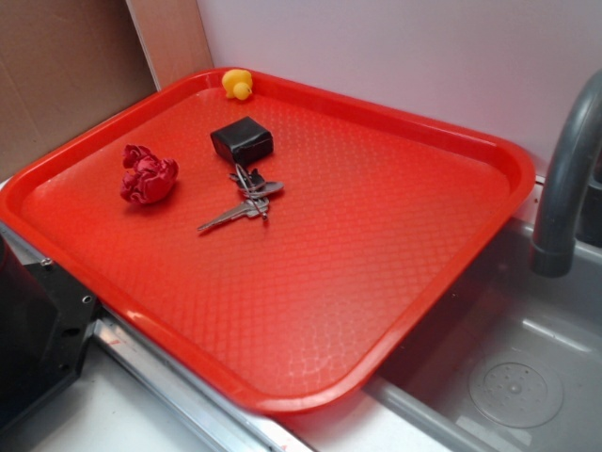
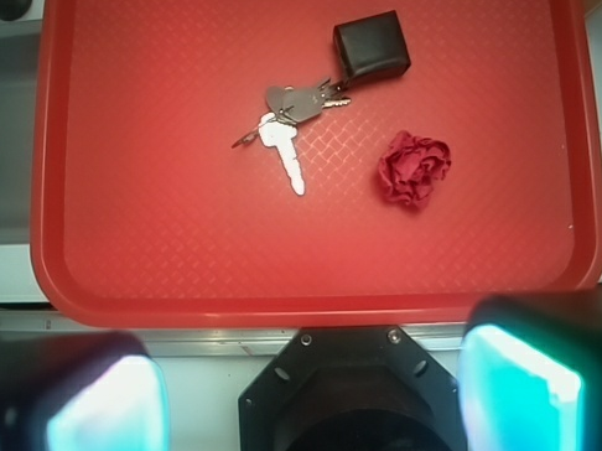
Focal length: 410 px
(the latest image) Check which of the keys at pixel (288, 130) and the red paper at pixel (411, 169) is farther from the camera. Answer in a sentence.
Between the keys at pixel (288, 130) and the red paper at pixel (411, 169), the one lying at greater depth is the keys.

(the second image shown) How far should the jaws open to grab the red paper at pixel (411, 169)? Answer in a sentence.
The true width of the red paper at pixel (411, 169) is 4 cm.

